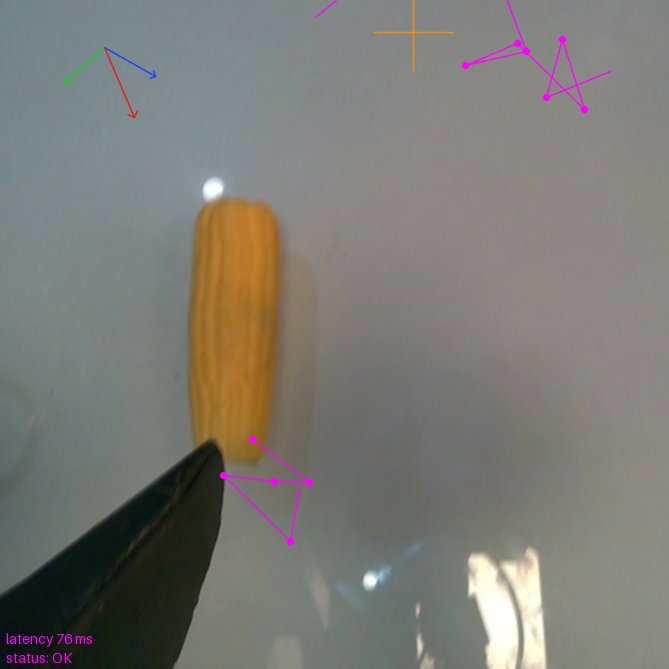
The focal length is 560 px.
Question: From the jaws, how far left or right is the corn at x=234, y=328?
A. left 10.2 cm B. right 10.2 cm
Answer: A

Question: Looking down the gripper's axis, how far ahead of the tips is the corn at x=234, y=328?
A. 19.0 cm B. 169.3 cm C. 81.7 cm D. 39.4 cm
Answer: A

